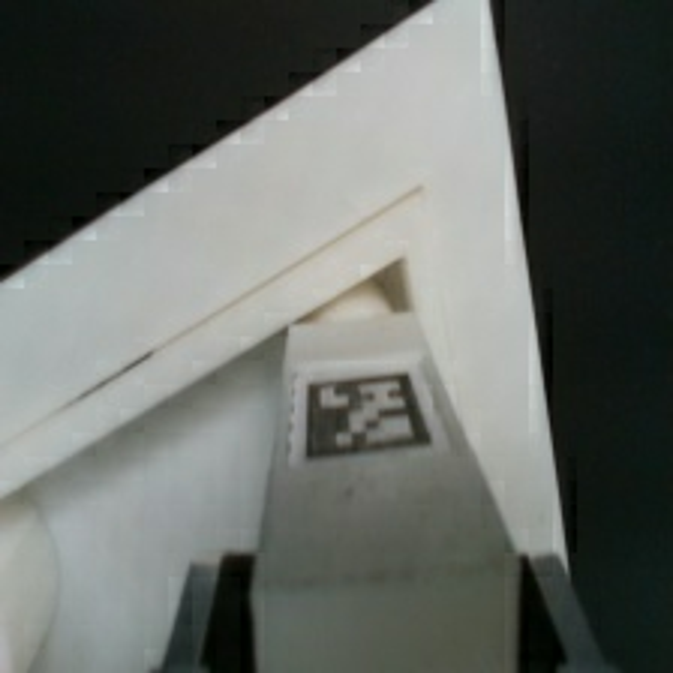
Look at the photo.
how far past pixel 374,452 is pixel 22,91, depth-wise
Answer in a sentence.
Relative to the camera, pixel 22,91 is deeper than pixel 374,452 by 5.6 centimetres.
